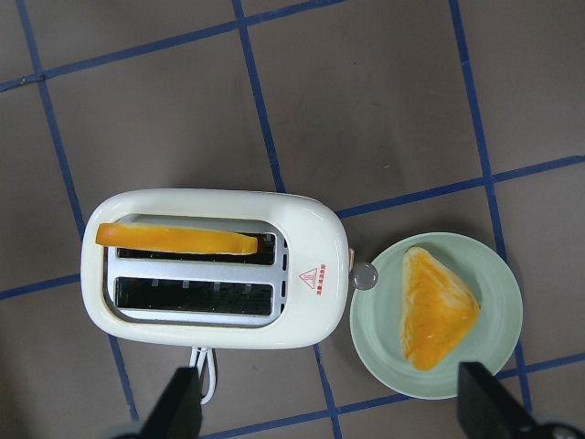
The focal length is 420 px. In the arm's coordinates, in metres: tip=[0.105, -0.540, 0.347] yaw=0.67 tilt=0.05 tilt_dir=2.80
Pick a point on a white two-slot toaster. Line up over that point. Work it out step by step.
White two-slot toaster: at (277, 297)
Where the gripper would land: (316, 280)
Offset right in the picture ≈ -0.032 m
Offset up in the picture ≈ -0.015 m
Picture right, in the arm's axes = (cos(yaw), sin(yaw)) = (cos(0.67), sin(0.67)) = (0.784, 0.621)
Picture up, in the arm's axes = (-sin(yaw), cos(yaw)) = (-0.621, 0.784)
Move = offset right × picture right + offset up × picture up = -0.032 × (0.784, 0.621) + (-0.015) × (-0.621, 0.784) = (-0.016, -0.032) m
Goal = tip + move = (0.105, -0.540) + (-0.016, -0.032) = (0.089, -0.572) m
Distance to move = √((-0.016)² + (-0.032)²) = 0.036 m
Lined up before moving (within 0.02 m)? 0.036 ≥ 0.02, so no
